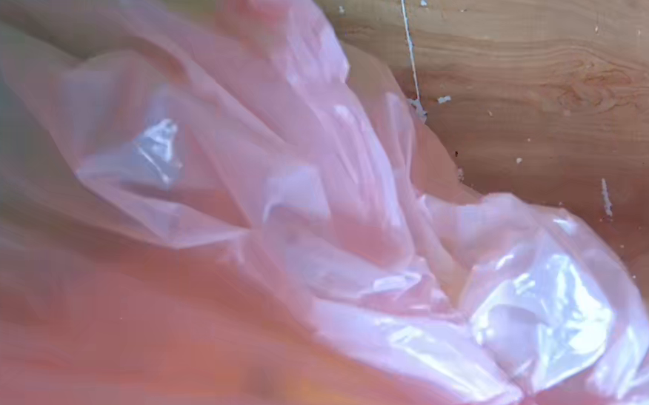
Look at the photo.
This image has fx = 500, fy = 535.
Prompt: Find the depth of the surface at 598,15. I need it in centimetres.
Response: 36.1 centimetres from the camera.

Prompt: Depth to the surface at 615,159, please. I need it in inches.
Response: Somewhere near 14.3 inches.

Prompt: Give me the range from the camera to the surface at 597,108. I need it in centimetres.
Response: Looks like 35.7 centimetres.

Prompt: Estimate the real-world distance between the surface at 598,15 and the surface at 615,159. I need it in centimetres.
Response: Looks like 9.9 centimetres.

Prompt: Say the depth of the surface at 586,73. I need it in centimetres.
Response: 35.3 centimetres or so.

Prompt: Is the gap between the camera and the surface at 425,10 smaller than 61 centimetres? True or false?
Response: True.

